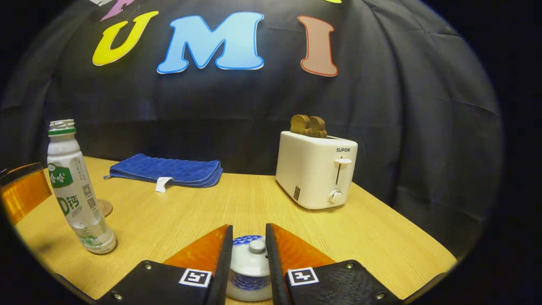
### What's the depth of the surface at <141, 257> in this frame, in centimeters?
13.4 centimeters.

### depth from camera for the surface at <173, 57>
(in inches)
16.7 inches.

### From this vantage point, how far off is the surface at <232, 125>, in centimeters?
52.4 centimeters.

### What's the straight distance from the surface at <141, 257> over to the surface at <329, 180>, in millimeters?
359 millimeters.

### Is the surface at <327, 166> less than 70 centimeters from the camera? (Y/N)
Y.

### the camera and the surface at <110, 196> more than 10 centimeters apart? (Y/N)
Y.

